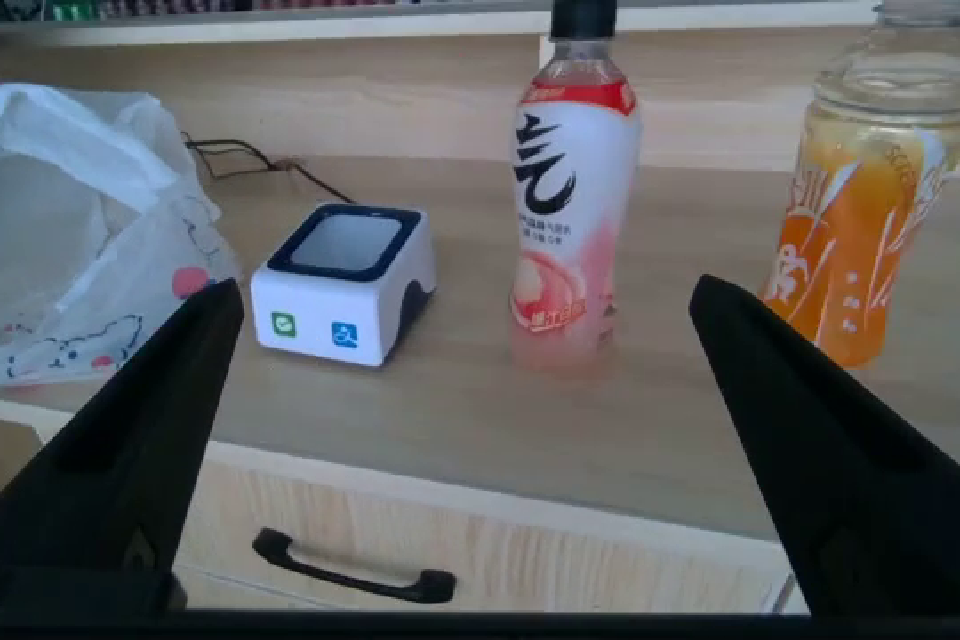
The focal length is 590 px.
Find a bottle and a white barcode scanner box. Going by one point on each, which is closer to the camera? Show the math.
Bottle: pixel (902, 91), depth: about 26.3 cm
White barcode scanner box: pixel (345, 283), depth: about 36.1 cm
Comparison: 26.3 < 36.1
Answer: bottle
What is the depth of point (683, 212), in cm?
56.0
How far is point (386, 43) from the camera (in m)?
0.673
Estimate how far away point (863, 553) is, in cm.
7.4
